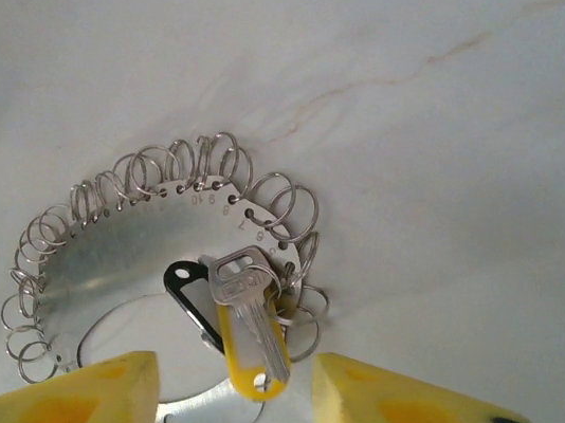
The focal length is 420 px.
Would the tool's pointing direction hit within 0.017 meters of the black clip seen at (186,300)?
No.
how far to the keys seen at (253,323) from the fingertips
Measure in meters.
0.057 meters.
How much farther forward along the approach axis is the black clip seen at (186,300) than the fingertips? Measure in meters.
0.066 meters.
